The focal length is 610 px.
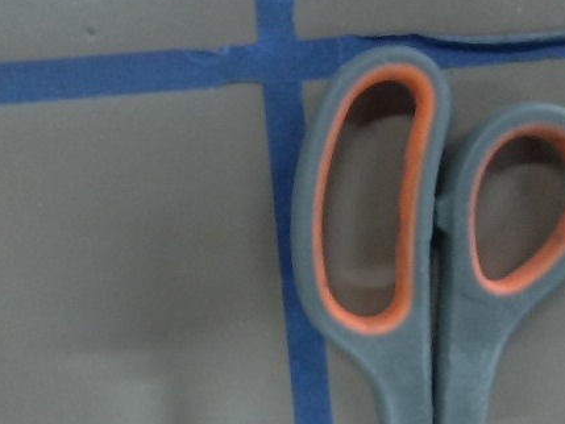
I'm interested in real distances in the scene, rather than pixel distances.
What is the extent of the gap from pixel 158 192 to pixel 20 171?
0.034m

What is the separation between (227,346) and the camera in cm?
15.6

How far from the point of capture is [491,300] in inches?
5.73

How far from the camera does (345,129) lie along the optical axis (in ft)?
0.518

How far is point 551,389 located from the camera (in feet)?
0.532

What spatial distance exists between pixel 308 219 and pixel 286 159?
0.74 inches

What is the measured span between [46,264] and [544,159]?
13.1cm

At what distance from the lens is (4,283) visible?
0.500ft

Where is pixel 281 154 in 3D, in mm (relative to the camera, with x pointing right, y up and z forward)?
(0, 14, 157)

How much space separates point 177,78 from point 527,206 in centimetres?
9.6

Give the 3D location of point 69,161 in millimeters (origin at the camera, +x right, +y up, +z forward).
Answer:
(-53, 12, 153)

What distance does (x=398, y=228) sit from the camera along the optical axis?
150 millimetres

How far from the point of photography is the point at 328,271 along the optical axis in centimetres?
15.8

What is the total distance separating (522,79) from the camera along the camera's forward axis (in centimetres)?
16.1

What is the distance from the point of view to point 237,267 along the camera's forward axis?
0.156 meters

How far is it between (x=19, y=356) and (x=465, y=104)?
0.429ft

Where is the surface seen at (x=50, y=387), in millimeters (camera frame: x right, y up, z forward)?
(-59, -45, 154)
